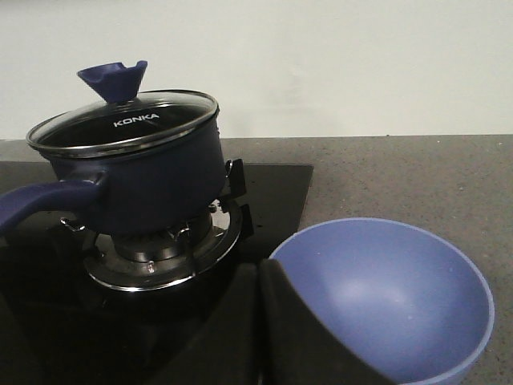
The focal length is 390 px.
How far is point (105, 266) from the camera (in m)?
0.41
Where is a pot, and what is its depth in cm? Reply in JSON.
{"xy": [136, 158], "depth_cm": 31.9}
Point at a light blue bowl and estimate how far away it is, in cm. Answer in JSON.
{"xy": [399, 296], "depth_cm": 32.4}
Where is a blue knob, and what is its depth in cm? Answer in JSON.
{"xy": [115, 82], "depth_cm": 36.5}
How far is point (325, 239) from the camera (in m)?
0.33
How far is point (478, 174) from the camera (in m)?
0.50
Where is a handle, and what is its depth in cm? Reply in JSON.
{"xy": [66, 196], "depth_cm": 28.3}
